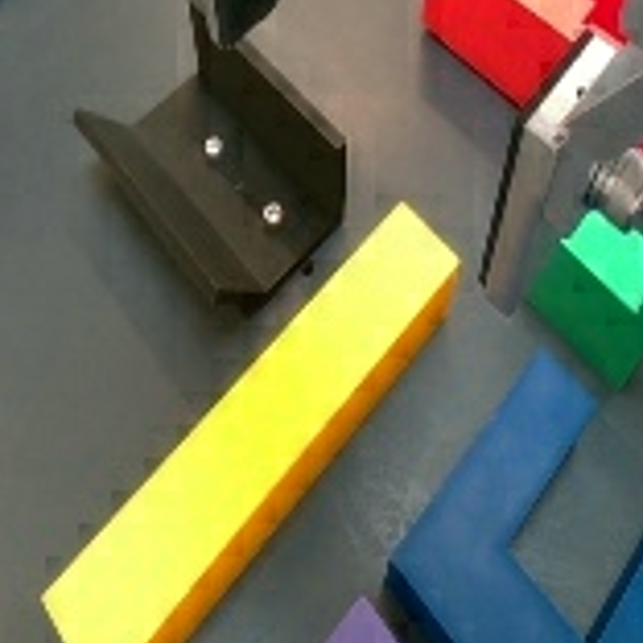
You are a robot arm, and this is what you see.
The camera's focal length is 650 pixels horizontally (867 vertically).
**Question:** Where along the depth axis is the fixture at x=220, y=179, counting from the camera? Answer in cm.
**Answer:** Around 35.7 centimetres

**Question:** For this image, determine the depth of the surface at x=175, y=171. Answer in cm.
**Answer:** Around 36.0 centimetres

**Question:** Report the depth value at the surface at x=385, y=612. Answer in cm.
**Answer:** Around 27.6 centimetres

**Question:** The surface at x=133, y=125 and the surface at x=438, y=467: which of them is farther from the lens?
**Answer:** The surface at x=133, y=125

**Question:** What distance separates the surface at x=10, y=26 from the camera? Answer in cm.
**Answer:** Around 41.6 centimetres

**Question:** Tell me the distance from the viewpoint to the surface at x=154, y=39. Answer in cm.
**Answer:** Around 41.1 centimetres

